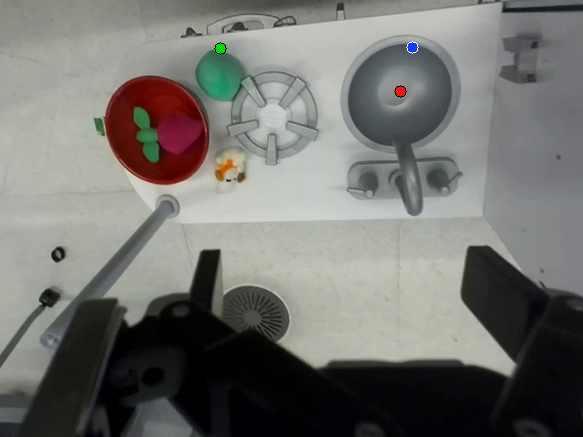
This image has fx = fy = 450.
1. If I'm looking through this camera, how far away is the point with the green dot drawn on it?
Somewhere near 65.3 centimeters.
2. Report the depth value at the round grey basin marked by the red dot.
It's roughly 64.9 centimeters from the lens.
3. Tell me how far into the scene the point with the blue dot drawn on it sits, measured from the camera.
About 61.6 centimeters from the camera.
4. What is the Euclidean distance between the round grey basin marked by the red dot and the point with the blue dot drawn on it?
Looks like 6.1 centimeters.
